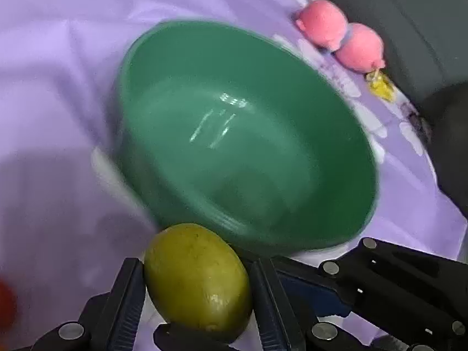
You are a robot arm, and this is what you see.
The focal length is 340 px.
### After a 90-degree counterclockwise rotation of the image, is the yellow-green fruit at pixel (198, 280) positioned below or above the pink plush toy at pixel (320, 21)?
Below.

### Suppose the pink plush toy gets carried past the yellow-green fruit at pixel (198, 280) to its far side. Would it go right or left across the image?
Left.

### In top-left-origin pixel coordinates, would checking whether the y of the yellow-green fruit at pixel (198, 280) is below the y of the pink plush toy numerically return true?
No.

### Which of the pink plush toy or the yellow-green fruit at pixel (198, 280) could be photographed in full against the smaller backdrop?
The yellow-green fruit.

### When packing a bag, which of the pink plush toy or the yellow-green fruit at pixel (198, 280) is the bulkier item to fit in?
The pink plush toy.

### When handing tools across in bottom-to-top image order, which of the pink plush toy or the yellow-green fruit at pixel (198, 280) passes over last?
The pink plush toy.

